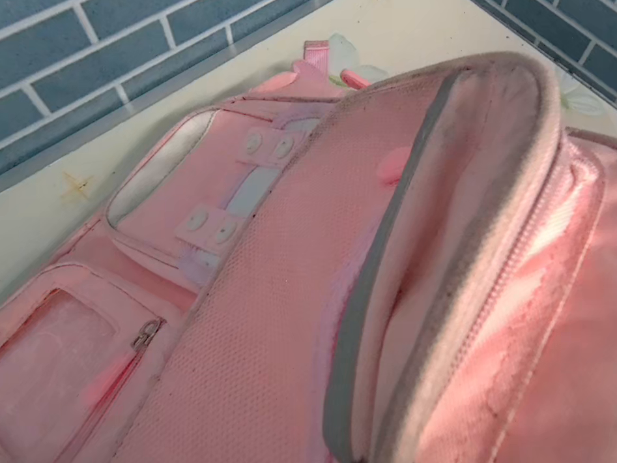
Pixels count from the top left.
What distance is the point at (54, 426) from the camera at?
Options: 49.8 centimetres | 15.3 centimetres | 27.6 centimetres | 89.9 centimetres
27.6 centimetres
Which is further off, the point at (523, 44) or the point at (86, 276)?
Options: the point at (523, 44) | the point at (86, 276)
the point at (523, 44)
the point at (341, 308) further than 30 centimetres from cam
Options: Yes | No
No
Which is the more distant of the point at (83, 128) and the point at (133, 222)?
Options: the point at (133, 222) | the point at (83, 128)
the point at (83, 128)
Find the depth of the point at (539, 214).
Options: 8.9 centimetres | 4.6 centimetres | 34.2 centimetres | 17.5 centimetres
8.9 centimetres
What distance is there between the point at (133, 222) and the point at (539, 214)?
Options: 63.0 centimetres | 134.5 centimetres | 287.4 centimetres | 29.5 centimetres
29.5 centimetres
